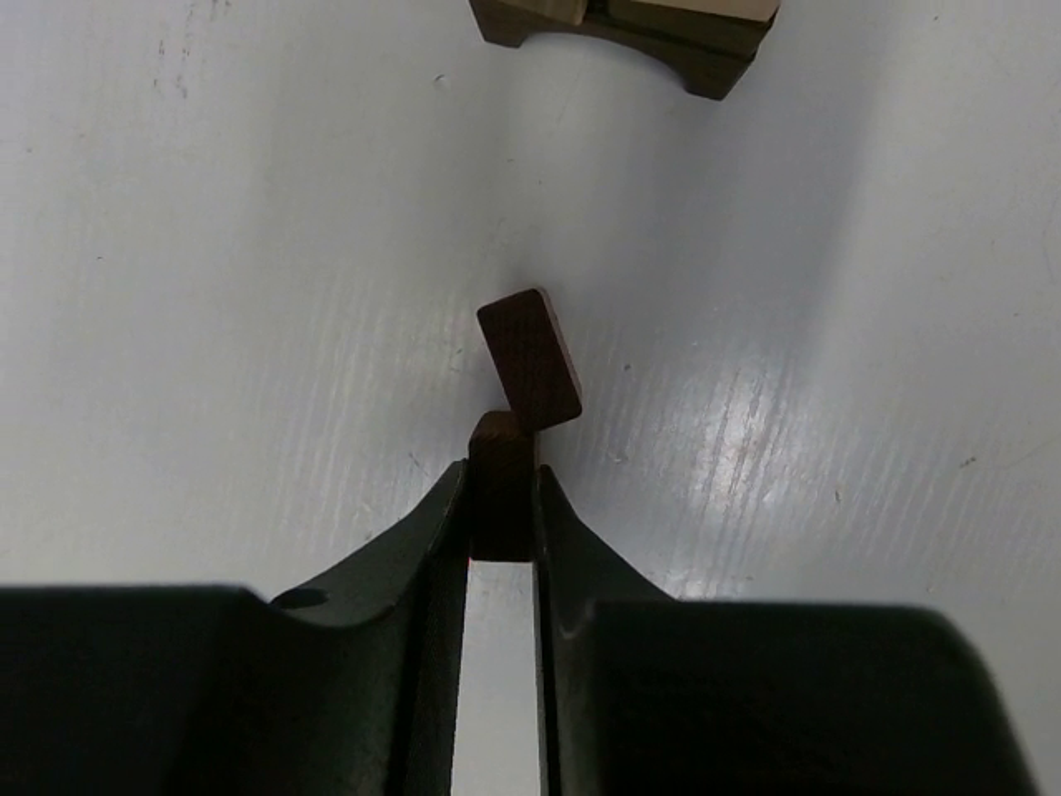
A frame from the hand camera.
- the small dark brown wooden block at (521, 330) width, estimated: 15 mm.
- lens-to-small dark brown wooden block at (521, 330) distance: 138 mm.
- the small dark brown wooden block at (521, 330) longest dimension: 29 mm.
